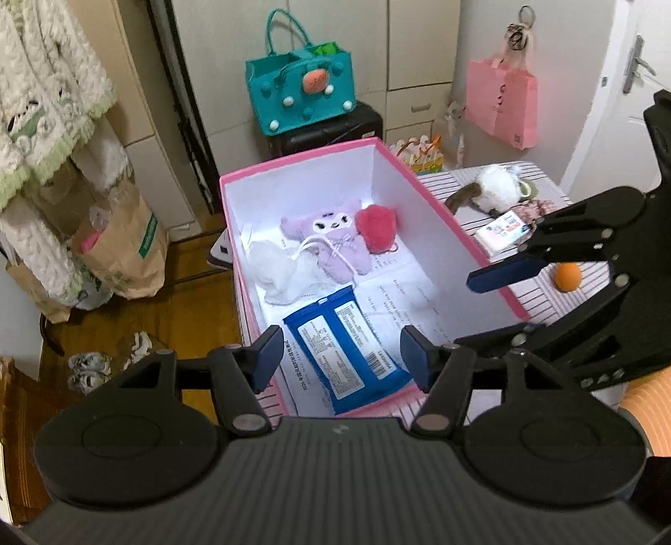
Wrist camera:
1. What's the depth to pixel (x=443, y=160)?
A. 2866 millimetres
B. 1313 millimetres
B.
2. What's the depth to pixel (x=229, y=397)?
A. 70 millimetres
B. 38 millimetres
A.
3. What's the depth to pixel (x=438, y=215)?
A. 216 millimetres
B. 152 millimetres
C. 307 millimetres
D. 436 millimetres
C.
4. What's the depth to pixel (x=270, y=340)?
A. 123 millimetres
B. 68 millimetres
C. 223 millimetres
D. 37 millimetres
A.
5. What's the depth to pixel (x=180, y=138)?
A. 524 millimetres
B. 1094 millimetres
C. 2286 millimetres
B.
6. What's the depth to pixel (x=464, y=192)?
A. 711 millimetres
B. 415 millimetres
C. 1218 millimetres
B.
